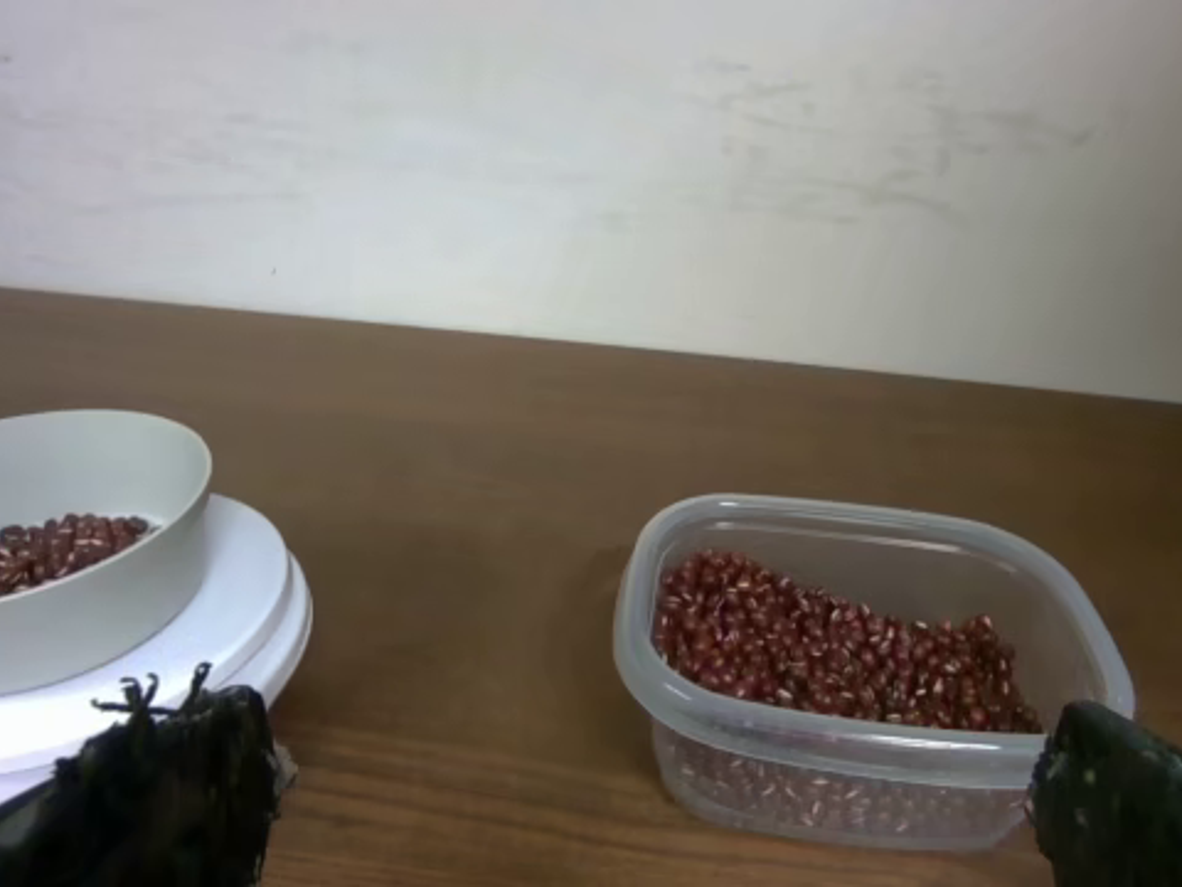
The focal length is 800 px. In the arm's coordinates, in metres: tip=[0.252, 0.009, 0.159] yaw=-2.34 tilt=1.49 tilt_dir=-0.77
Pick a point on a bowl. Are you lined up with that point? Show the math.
Bowl: at (25, 469)
Going straight down, the gripper lands: below the image
Gap right in the image ~ -0.246 m
Gap up in the image ~ 0.196 m
Image right, in the arm's axes = (cos(yaw), sin(yaw)) = (cos(-2.34), sin(-2.34)) = (-0.696, -0.718)
Image up, in the arm's axes = (-sin(yaw), cos(yaw)) = (0.718, -0.696)
Move = gap right * image right + gap up * image up = -0.246 * (-0.696, -0.718) + 0.196 * (0.718, -0.696) = (0.312, 0.040) m
Goal = tip + move = (0.252, 0.009) + (0.312, 0.040) = (0.564, 0.049) m
Length of the move = sqrt(0.312**2 + 0.040**2) = 0.315 m
Lined up (within 0.02 m)? 0.315 >= 0.02, so no
